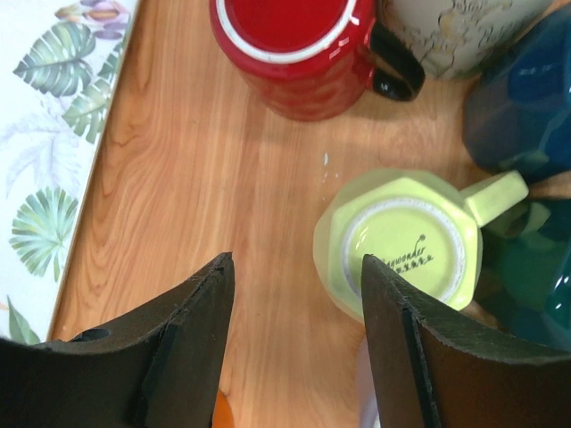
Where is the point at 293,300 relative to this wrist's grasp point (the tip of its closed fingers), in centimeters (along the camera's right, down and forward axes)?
(0.1, 4.2, 12.2)

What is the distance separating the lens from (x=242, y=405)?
0.280 metres

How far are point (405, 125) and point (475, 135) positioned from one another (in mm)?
47

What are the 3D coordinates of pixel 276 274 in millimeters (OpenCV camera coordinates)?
(-6, 43, 274)

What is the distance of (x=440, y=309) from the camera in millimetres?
91

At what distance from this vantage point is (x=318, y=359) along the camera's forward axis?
0.268 m

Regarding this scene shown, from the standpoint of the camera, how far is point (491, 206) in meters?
0.175

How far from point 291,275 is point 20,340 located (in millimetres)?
226

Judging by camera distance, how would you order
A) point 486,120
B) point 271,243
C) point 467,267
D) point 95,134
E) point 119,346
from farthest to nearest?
point 95,134 → point 271,243 → point 486,120 → point 467,267 → point 119,346

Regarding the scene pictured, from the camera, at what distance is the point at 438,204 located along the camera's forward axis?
14.7 cm

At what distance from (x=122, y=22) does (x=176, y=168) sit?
0.376 feet

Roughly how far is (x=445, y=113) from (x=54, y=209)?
0.294 meters

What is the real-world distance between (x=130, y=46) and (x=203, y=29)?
0.194ft

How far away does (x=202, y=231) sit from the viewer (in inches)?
11.20

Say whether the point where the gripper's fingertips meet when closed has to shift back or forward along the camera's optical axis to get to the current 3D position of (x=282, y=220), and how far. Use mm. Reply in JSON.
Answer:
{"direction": "forward", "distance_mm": 123}

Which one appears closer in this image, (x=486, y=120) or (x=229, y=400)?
(x=486, y=120)

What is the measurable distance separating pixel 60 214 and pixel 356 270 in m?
0.251

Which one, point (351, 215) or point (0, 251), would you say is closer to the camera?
point (351, 215)

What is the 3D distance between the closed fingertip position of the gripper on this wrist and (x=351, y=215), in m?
0.029

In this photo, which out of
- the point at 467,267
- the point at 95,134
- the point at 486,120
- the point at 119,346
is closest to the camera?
the point at 119,346

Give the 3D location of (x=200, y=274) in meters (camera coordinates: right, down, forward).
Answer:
(-0.026, 0.019, 0.119)

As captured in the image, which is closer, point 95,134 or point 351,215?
point 351,215

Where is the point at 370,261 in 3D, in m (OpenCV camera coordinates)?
(0.030, 0.017, 0.133)

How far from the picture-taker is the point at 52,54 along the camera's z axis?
0.299 m

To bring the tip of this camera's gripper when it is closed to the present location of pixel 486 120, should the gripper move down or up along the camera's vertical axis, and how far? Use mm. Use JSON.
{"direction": "up", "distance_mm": 69}

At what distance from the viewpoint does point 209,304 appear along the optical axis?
0.105 metres

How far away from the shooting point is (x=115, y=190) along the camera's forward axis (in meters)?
0.298
